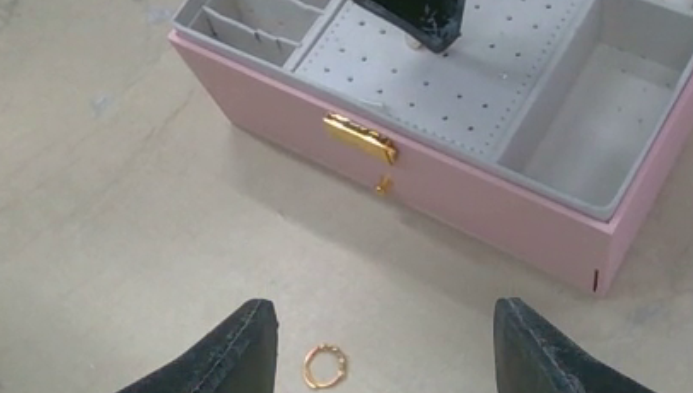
- Given 90 cm, is the surface at (45, 149) nearer the camera than that?
- Yes.
- What's the spatial distance between the surface at (152, 248) and the surface at (449, 241)? Tell me briefly.
- ~16.3 cm
- Please tell me the depth of the surface at (7, 69) as seen from the camera. Answer in a sentence.
- It's roughly 50.2 cm from the lens.
- Does the surface at (181, 101) appear deeper in the image than the surface at (449, 241)?
- Yes.
- Tell me how far into the scene the surface at (152, 248) sits, measured from the camera. Tell me briefly.
- Around 41.0 cm.
